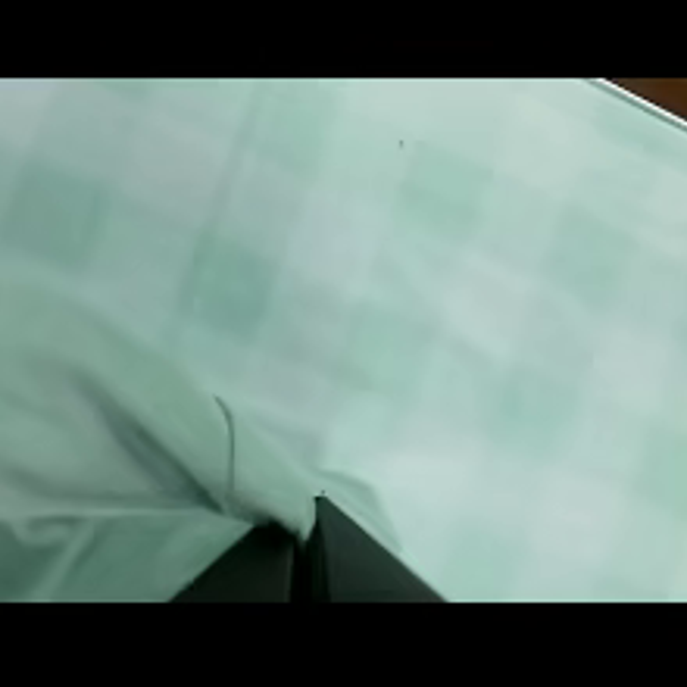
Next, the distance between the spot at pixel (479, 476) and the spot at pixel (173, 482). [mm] About 146 mm.
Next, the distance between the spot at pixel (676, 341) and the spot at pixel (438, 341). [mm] About 126 mm.
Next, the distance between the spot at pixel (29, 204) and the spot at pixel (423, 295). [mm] About 183 mm.
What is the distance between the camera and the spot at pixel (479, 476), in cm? It's about 34.8 cm away.
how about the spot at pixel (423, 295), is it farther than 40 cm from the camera nope
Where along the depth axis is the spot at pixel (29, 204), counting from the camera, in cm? The spot at pixel (29, 204) sits about 30.8 cm away.
